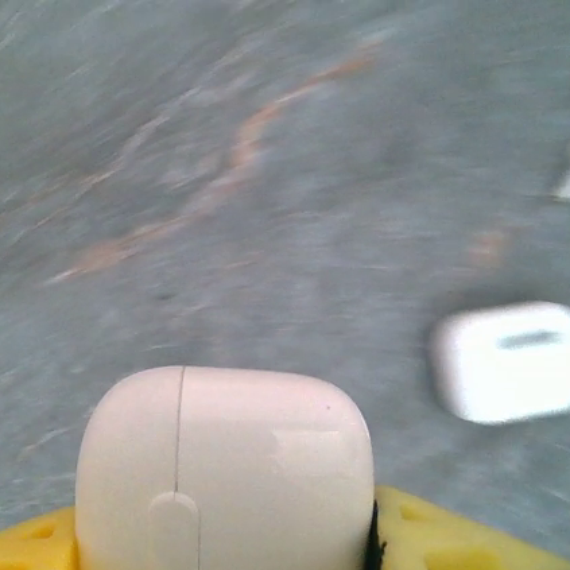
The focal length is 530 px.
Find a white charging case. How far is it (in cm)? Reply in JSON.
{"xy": [522, 360], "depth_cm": 20.6}
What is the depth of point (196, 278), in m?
0.217
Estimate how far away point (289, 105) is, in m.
0.226
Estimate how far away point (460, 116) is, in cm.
23.3
